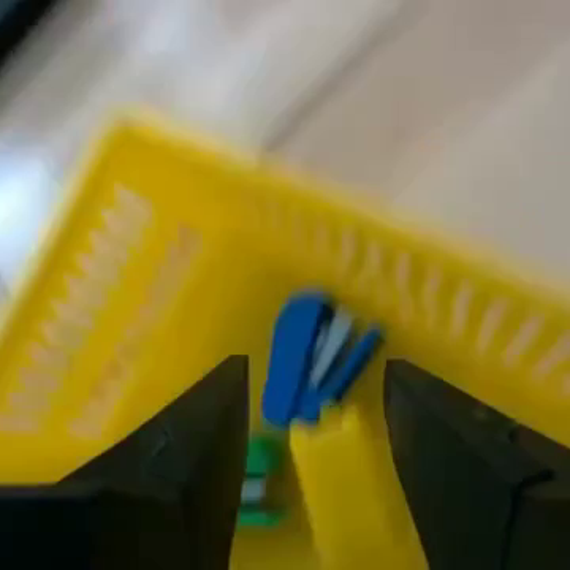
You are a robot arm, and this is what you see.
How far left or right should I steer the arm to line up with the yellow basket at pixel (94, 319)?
6.7 centimetres to the left.

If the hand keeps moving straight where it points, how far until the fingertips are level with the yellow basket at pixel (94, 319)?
5.6 centimetres.

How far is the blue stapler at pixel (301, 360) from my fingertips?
3.6 centimetres.

